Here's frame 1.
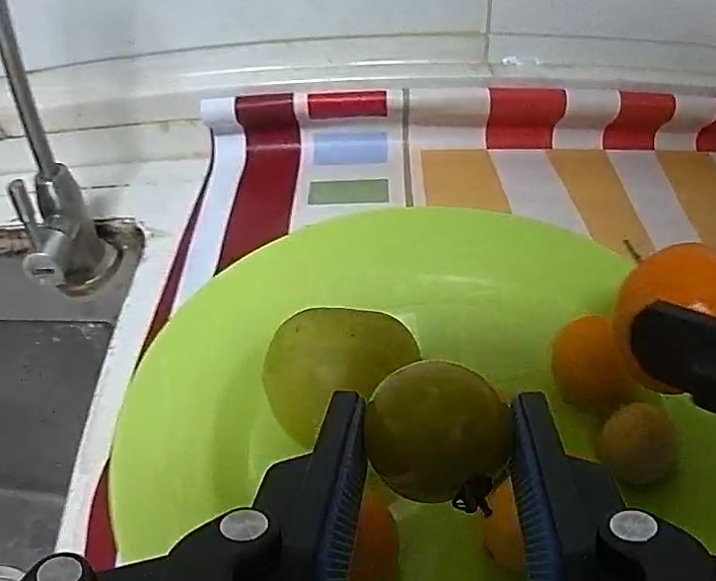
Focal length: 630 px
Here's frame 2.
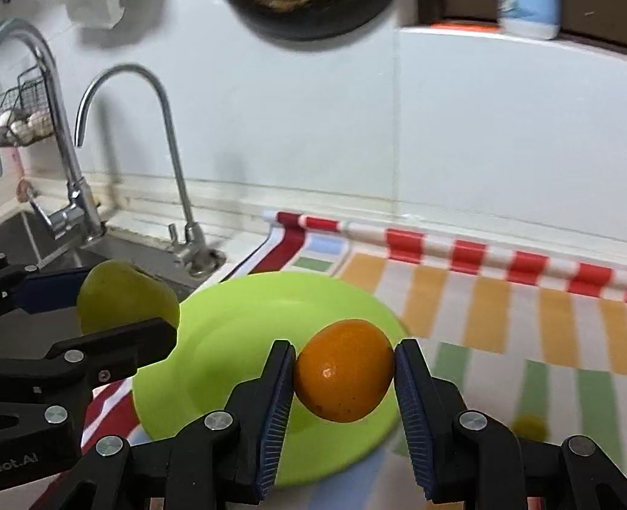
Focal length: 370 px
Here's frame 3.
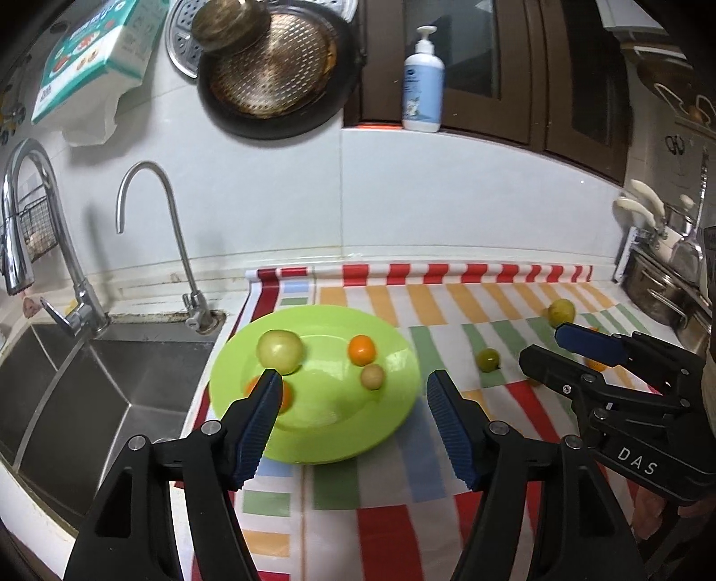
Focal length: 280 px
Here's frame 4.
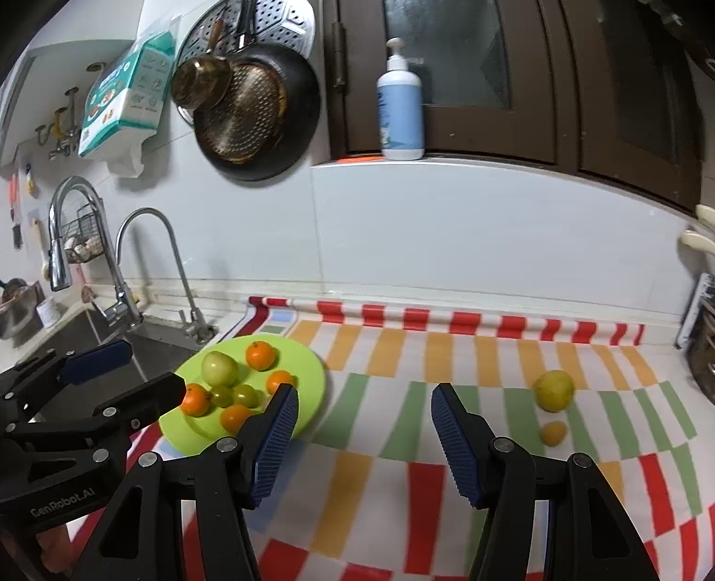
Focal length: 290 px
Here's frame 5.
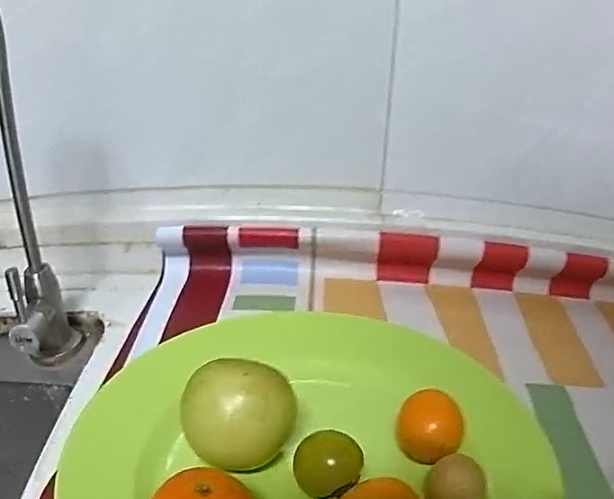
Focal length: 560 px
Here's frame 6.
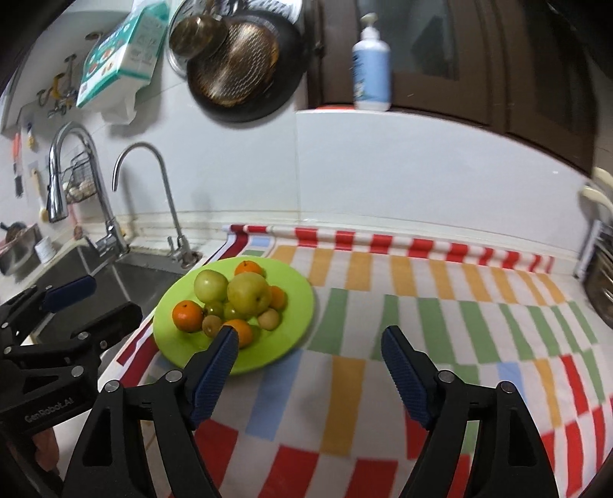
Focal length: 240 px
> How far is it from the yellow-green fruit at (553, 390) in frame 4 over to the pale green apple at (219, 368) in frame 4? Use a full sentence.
A straight line from the yellow-green fruit at (553, 390) in frame 4 to the pale green apple at (219, 368) in frame 4 would be 39.2 cm long.
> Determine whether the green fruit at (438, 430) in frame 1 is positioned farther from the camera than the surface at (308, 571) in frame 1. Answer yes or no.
Yes.
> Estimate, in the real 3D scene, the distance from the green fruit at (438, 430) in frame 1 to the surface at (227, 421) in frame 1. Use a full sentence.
The 3D distance between the green fruit at (438, 430) in frame 1 and the surface at (227, 421) in frame 1 comes to 11.8 cm.
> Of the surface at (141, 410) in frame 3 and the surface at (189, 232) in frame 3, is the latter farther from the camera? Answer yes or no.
Yes.
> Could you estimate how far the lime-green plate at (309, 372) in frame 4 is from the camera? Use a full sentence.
Along the camera's viewing axis, the lime-green plate at (309, 372) in frame 4 is 33.9 cm out.
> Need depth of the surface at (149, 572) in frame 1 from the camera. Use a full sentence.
The camera is separated from the surface at (149, 572) in frame 1 by 7.6 cm.
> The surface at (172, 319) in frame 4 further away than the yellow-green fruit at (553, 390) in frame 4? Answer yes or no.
Yes.
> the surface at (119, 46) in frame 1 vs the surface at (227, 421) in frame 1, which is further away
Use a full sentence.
Of the pair the surface at (119, 46) in frame 1 and the surface at (227, 421) in frame 1, the one farther out is the surface at (119, 46) in frame 1.
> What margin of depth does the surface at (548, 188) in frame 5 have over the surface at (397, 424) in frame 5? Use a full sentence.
The surface at (548, 188) in frame 5 is farther from the camera than the surface at (397, 424) in frame 5 by 15.1 cm.
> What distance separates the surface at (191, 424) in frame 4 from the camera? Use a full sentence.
The estimated depth of the surface at (191, 424) in frame 4 from the camera is 26.8 cm.
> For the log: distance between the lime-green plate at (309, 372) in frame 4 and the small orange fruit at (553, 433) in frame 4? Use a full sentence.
A string stretched from the lime-green plate at (309, 372) in frame 4 to the small orange fruit at (553, 433) in frame 4 would measure 29.0 cm.
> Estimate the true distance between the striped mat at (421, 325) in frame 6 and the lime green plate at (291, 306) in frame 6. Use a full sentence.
The direct distance between the striped mat at (421, 325) in frame 6 and the lime green plate at (291, 306) in frame 6 works out to 17.0 cm.
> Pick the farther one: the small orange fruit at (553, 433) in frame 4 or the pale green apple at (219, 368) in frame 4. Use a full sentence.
As for the small orange fruit at (553, 433) in frame 4 and the pale green apple at (219, 368) in frame 4, the farther away is the pale green apple.
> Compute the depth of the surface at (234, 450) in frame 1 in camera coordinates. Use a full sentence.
The range from the camera to the surface at (234, 450) in frame 1 is 20.3 cm.
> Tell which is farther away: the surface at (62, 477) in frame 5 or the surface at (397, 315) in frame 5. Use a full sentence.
Between the surface at (62, 477) in frame 5 and the surface at (397, 315) in frame 5, the one lying at greater depth is the surface at (397, 315) in frame 5.
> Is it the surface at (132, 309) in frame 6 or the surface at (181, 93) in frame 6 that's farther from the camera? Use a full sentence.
Of the two, the surface at (132, 309) in frame 6 and the surface at (181, 93) in frame 6, the farther is the surface at (181, 93) in frame 6.
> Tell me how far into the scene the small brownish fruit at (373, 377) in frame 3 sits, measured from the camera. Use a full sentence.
From where the picture was taken, the small brownish fruit at (373, 377) in frame 3 is about 26.2 cm away.
